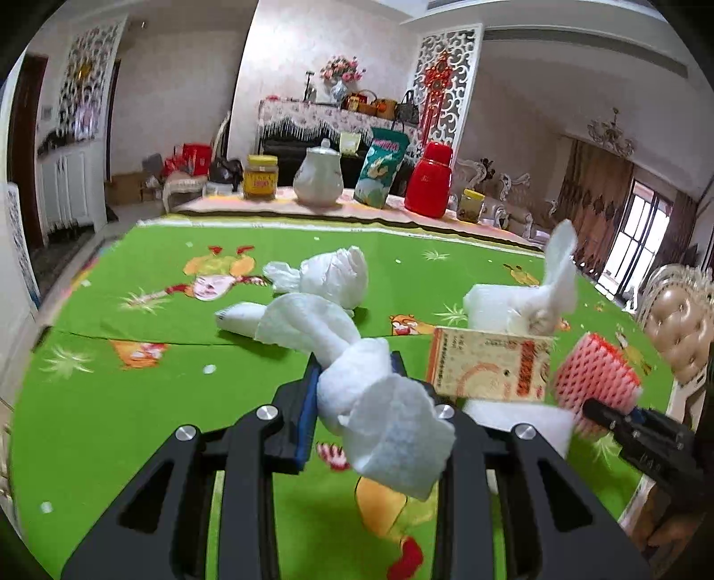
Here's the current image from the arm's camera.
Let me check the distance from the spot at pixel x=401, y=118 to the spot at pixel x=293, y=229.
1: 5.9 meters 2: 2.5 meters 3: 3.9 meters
2

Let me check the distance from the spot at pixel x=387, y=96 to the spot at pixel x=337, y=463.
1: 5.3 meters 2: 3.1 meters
2

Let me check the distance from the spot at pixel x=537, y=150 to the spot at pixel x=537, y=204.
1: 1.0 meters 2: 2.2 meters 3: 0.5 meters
1

